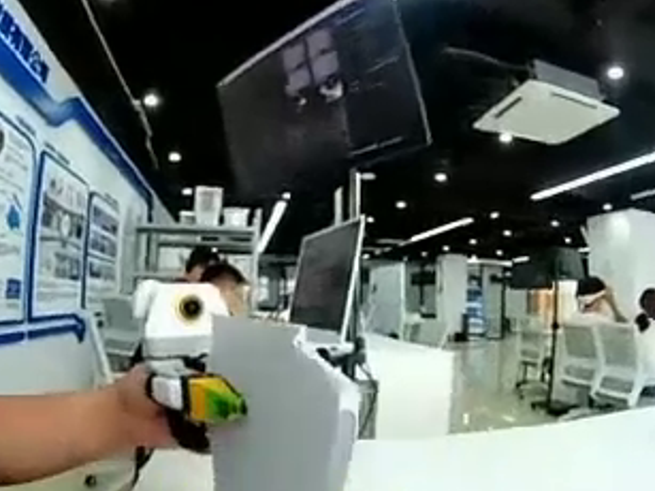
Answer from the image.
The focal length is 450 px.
Question: In this picture, how far from the camera is the spot at (146, 308)?
Answer: 0.36 metres

Question: The desk monitor at (329, 280) is how far from the camera?
Answer: 0.92 metres

Question: As seen in the photo, which lies farther from the camera: the spot at (327, 336) or the spot at (50, 351)?
Answer: the spot at (50, 351)

Question: distance the desk monitor at (329, 280) and the spot at (41, 406)
Answer: 0.64 metres

Question: Depth order question: does the spot at (649, 267) come after the spot at (485, 419) going away from the camera?
Answer: yes

